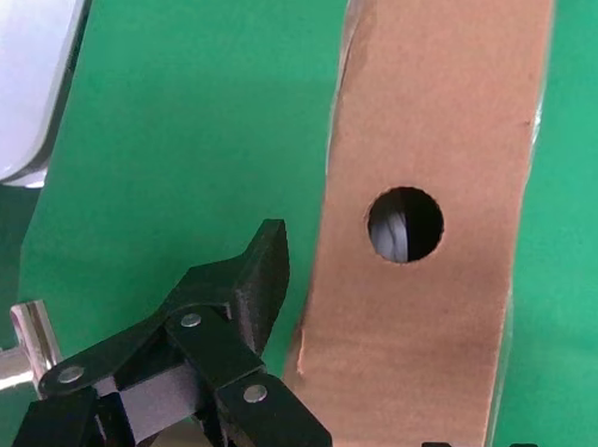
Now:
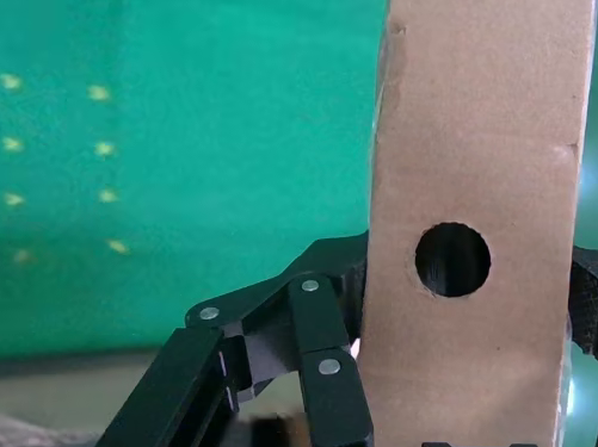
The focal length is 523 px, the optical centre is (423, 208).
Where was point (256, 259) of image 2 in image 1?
[586, 367]
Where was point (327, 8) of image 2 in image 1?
out of view
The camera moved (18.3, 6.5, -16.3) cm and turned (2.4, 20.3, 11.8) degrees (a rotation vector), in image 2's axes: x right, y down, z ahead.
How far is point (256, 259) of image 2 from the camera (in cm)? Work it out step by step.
Match in image 1: (586, 367)
Lens distortion: small
Corrected for the turn = (586, 367) rotated by (-2.4, -20.3, -11.8) degrees = (427, 365)
Parallax in x = 427 - 256 = 171 px
Pixels from centre = 427 - 423 = 4 px
Depth = (focal length · move right - pixels from centre · move ahead) / parallax = (523 · 18.3 - 4 · (-16.3)) / 171 = (9570.9 - (-65.2)) / 171 = 9636.1 / 171 = 56.4 cm
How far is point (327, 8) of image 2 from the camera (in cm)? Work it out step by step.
Match in image 1: out of view, so can't triangulate
Depth ≈ 61.7 cm
